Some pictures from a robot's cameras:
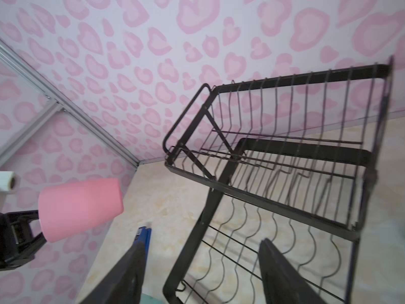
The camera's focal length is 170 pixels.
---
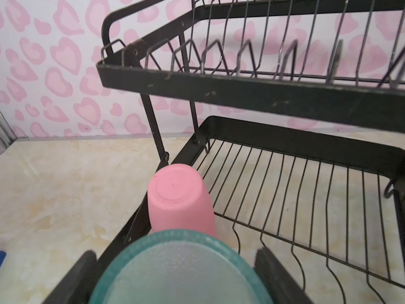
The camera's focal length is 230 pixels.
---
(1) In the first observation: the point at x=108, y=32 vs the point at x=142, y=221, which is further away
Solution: The point at x=142, y=221, I'd say.
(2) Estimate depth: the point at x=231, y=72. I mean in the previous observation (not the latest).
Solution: Looks like 17.5 inches.
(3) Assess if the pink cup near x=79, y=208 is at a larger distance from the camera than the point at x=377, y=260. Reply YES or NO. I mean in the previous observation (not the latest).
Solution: NO
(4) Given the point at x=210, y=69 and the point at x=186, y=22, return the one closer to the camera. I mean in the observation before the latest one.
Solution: Looks like the point at x=186, y=22.
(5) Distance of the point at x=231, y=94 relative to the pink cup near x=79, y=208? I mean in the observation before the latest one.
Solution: Just about 16.8 inches.
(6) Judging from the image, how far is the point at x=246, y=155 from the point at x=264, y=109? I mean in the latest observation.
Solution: That's roughly 12.3 inches.
